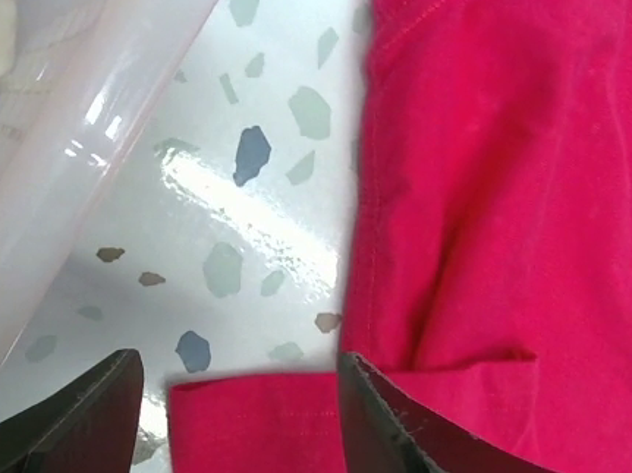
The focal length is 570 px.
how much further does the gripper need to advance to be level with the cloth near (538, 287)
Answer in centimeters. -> 7.9 centimeters.
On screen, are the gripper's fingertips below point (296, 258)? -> Yep.
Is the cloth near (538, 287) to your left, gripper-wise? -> Nope.
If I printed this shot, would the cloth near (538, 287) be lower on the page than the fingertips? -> Nope.
